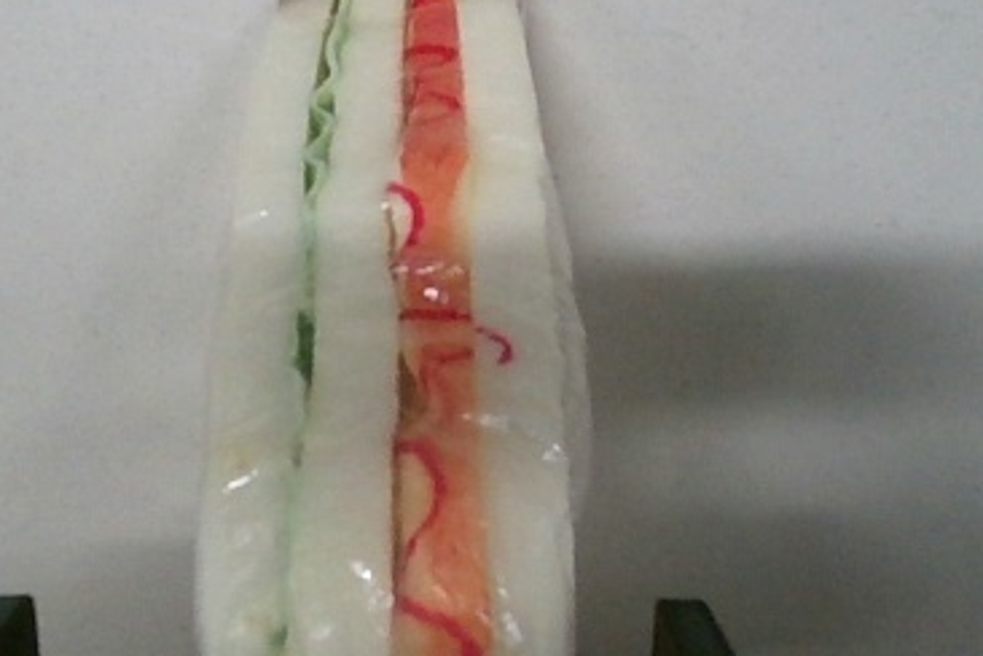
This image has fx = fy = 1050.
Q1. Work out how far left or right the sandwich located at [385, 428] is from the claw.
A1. 0.6 centimetres to the right

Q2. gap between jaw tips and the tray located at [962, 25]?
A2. 15.5 centimetres

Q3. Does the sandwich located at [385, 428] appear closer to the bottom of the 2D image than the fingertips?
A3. no

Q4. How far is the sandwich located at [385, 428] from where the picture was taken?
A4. 13.2 centimetres

